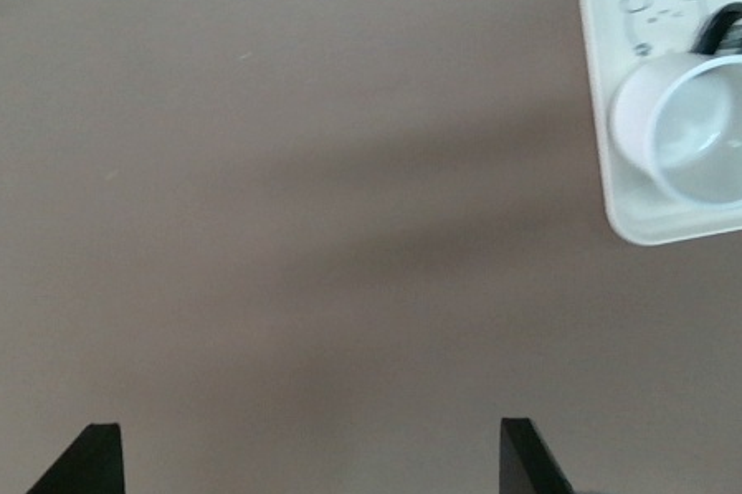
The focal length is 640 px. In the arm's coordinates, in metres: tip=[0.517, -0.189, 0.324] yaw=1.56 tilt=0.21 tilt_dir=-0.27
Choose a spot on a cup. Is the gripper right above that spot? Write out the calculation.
Cup: at (711, 119)
Where the gripper would land: (365, 149)
Error right in the image ≈ 0.252 m
Error up in the image ≈ 0.021 m
Image right, in the arm's axes = (cos(yaw), sin(yaw)) = (cos(1.56), sin(1.56)) = (0.011, 1.000)
Image up, in the arm's axes = (-sin(yaw), cos(yaw)) = (-1.000, 0.011)
Move = error right × image right + error up × image up = 0.252 × (0.011, 1.000) + 0.021 × (-1.000, 0.011) = (-0.018, 0.252) m
Target = tip + move = (0.517, -0.189) + (-0.018, 0.252) = (0.499, 0.063) m
Length of the move = √((-0.018)² + 0.252²) = 0.253 m
Lined up (within 0.02 m)? 0.253 ≥ 0.02, so no
